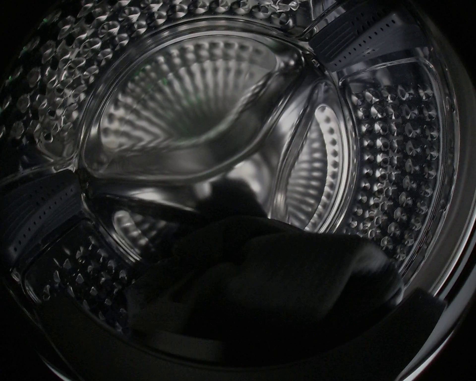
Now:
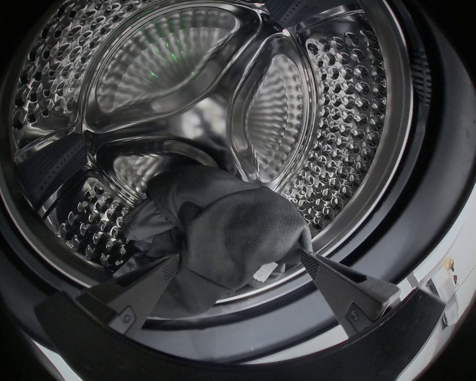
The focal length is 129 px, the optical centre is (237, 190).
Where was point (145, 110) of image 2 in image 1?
[162, 162]
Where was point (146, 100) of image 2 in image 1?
[165, 148]
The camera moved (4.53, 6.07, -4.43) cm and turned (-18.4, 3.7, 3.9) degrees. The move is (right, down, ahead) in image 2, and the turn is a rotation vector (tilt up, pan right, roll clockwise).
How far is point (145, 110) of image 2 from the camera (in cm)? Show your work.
Match in image 1: (162, 162)
Lens distortion: too large to triangulate
Depth ≈ 15.9 cm
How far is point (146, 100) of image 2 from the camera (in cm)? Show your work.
Match in image 1: (165, 148)
Lens distortion: too large to triangulate
Depth ≈ 15.1 cm
